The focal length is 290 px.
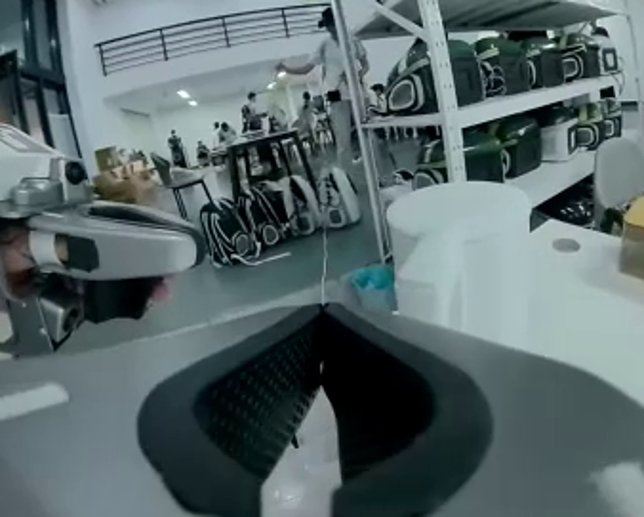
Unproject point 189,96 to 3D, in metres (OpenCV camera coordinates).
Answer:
(-3.103, -3.510, 5.506)

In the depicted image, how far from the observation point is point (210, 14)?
15.142ft

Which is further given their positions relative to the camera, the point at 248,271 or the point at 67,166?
the point at 248,271

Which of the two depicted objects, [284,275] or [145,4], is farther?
[145,4]

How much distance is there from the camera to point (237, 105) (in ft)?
19.201

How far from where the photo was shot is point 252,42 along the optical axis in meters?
5.211

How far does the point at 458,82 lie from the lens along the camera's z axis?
0.812m

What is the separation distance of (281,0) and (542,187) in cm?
702.0

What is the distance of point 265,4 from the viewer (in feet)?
15.767

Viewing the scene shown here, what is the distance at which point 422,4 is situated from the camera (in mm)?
559

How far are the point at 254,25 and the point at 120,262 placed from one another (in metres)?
7.241

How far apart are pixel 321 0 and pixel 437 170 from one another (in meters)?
7.014

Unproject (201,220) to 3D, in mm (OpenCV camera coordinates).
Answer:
(-789, -220, 1812)

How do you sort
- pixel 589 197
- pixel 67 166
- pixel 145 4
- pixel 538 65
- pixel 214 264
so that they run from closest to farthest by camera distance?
pixel 67 166 → pixel 538 65 → pixel 589 197 → pixel 214 264 → pixel 145 4

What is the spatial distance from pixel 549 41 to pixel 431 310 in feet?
5.424

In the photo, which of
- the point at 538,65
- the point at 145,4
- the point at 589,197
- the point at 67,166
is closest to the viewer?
the point at 67,166

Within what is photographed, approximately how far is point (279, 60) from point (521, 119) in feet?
20.567

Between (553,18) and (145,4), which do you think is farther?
(145,4)

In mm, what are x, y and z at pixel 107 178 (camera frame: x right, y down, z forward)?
(-4042, -1245, 4579)

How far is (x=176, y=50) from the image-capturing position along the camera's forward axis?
4856mm

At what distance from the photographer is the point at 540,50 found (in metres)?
0.898

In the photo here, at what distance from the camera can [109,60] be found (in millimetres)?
4510

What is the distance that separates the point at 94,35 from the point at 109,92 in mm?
1400
